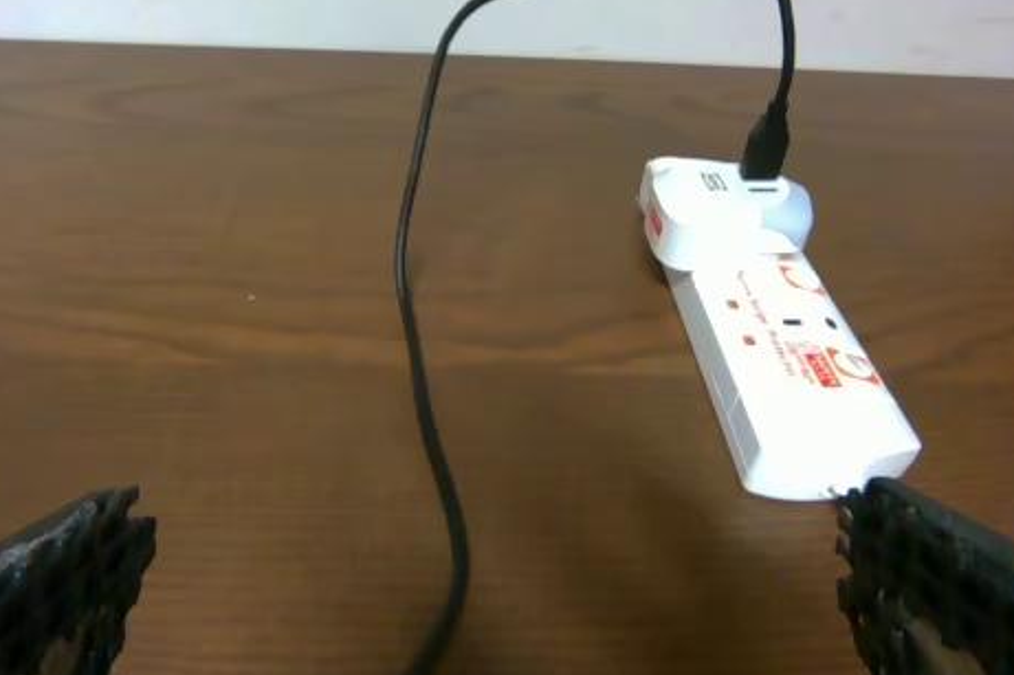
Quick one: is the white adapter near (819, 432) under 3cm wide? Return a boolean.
False
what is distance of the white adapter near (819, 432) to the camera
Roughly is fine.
Approx. 25cm.
